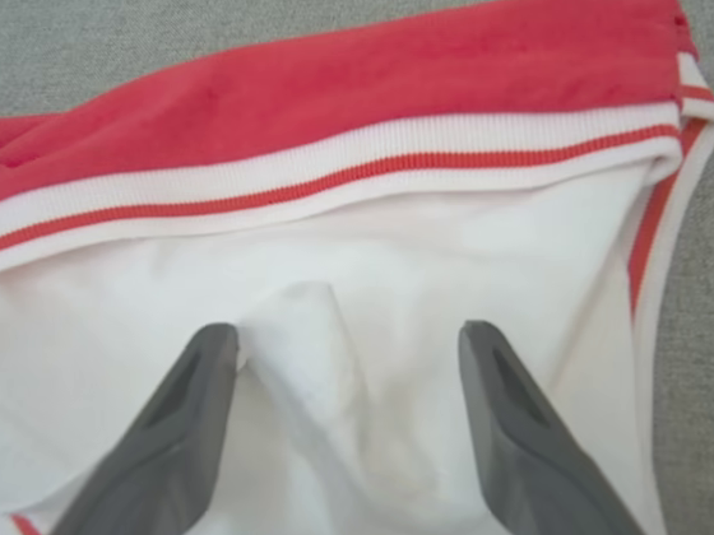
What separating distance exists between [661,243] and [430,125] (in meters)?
0.05

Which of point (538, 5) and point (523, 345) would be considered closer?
point (523, 345)

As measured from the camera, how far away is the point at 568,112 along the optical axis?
0.12m

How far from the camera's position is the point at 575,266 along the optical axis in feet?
0.36

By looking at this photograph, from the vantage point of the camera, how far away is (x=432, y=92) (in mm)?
132

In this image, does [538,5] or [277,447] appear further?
[538,5]

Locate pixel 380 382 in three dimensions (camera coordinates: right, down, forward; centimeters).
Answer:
(0.4, 2.0, 10.9)

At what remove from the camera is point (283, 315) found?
0.11m

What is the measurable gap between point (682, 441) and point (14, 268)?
13.7 centimetres

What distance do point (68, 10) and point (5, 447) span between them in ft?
0.53

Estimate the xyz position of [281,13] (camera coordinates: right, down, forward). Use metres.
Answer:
(-0.022, -0.073, 0.188)

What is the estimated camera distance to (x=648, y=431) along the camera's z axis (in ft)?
0.33

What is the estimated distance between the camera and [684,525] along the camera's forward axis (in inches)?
3.76

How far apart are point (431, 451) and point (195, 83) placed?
100 millimetres

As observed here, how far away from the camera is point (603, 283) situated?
112mm

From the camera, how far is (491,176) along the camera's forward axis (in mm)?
123

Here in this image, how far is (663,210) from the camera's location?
121mm

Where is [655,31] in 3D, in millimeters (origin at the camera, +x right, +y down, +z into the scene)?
(58, -46, 124)

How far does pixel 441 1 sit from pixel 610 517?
0.14 metres

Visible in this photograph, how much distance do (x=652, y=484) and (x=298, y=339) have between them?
0.06 m

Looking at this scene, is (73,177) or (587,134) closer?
(587,134)
